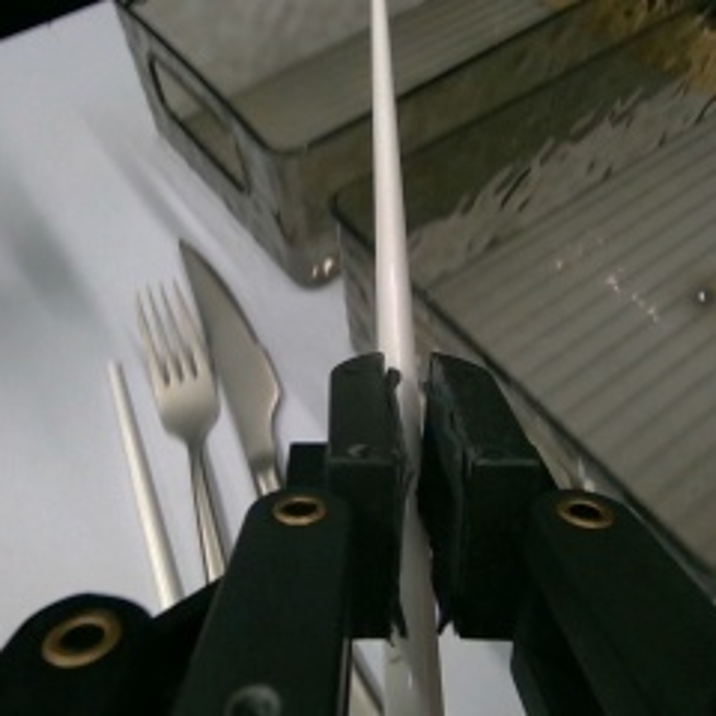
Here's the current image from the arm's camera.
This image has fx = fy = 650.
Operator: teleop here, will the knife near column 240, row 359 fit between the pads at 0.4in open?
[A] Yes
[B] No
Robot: [B]
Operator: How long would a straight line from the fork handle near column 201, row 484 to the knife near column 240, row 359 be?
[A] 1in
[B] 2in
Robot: [B]
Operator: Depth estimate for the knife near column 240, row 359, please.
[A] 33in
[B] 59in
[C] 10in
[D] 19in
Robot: [C]
